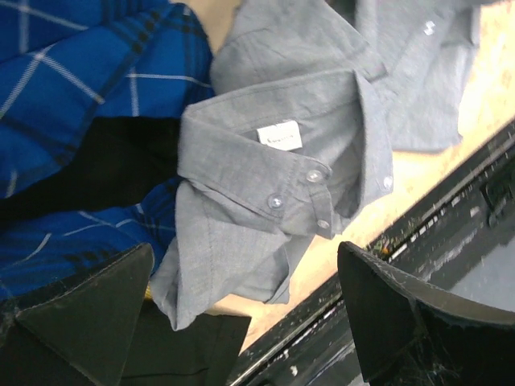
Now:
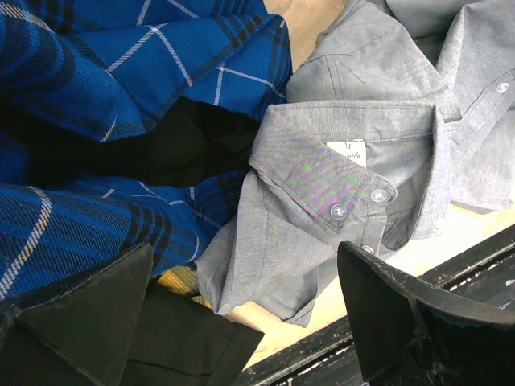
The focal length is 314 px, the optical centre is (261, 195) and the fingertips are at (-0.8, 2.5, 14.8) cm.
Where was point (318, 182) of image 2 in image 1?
[250, 177]
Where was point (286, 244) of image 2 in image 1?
[231, 246]
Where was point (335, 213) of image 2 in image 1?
[274, 204]
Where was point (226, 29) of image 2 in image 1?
[122, 35]
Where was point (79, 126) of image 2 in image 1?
out of view
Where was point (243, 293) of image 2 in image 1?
[199, 304]
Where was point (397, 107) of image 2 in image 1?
[318, 79]
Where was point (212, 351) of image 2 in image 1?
[203, 347]
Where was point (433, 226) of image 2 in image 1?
[380, 187]
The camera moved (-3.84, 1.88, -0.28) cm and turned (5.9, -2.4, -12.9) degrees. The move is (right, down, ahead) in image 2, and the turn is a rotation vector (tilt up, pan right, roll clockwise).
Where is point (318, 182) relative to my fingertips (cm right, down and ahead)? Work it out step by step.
In image 1: (250, 177)
Lens distortion: small
With the camera's turn undone = (250, 177) rotated by (-5.9, 2.4, 12.9) degrees = (264, 209)
Parallax in x = 264 - 318 = -54 px
Pixels from centre = 264 - 261 = 3 px
Depth = (focal length * move right - pixels from centre * move ahead) / parallax = (314 * (-3.84) - 3 * (-0.28)) / (-54) = (-1205.76 - (-0.84)) / (-54) = -1204.92 / (-54) = 22.3 cm
Right of the camera = (x - centre x) * depth / focal length = (318 - 261) * 22.3 / 314 = 4.0 cm
Down from the camera = (y - centre y) * depth / focal length = (182 - 195) * 22.3 / 314 = -0.9 cm
From the fingertips = (right, down, depth) - fingertips = (4.0, -0.9, 22.3) - (-0.8, 2.5, 14.8) = (4.8, -3.4, 7.5) cm
Would the fingertips close on that exact spot? no
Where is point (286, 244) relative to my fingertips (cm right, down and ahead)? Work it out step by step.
In image 1: (231, 246)
Lens distortion: small
With the camera's turn undone = (231, 246) rotated by (-5.9, 2.4, 12.9) degrees = (229, 273)
Parallax in x = 229 - 286 = -57 px
Pixels from centre = 229 - 261 = -32 px
Depth = (focal length * move right - pixels from centre * move ahead) / parallax = (314 * (-3.84) - (-32) * (-0.28)) / (-57) = (-1205.76 - 8.96) / (-57) = -1214.72 / (-57) = 21.3 cm
Right of the camera = (x - centre x) * depth / focal length = (286 - 261) * 21.3 / 314 = 1.7 cm
Down from the camera = (y - centre y) * depth / focal length = (244 - 195) * 21.3 / 314 = 3.3 cm
From the fingertips = (right, down, depth) - fingertips = (1.7, 3.3, 21.3) - (-0.8, 2.5, 14.8) = (2.5, 0.8, 6.5) cm
Would the fingertips close on that exact spot? no
